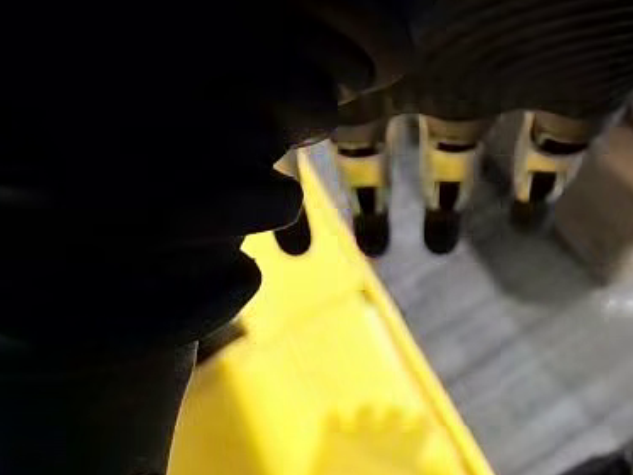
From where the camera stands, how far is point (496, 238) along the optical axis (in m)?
0.614

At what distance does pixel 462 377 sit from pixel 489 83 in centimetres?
52.4

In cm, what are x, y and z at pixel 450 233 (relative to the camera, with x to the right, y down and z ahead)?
(4.4, -0.1, 16.7)

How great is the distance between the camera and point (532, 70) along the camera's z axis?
85 mm

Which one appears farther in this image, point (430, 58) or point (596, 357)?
point (596, 357)

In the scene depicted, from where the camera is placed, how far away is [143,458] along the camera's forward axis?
2.63 inches

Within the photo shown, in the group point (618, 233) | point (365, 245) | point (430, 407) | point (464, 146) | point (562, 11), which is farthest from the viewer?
point (618, 233)

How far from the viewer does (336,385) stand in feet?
1.291

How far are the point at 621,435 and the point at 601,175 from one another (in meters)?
0.269

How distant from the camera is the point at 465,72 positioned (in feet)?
0.281

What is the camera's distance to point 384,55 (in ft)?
0.226

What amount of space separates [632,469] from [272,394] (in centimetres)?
37.4

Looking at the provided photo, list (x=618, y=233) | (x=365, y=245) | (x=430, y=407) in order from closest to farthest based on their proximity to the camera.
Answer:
(x=365, y=245)
(x=430, y=407)
(x=618, y=233)

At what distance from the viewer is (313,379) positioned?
1.319 ft

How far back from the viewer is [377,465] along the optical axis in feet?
1.174

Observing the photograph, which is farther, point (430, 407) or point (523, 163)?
point (430, 407)

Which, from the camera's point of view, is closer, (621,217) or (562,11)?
(562,11)

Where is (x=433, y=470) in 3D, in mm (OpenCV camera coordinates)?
(84, 168, 343)

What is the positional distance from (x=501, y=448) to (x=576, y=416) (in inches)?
3.44

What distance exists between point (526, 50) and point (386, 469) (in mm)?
340

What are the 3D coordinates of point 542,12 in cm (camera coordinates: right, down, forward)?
(3.1, -3.1, 7.2)

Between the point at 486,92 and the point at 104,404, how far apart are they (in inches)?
3.02

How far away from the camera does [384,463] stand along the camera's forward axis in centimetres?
35.7
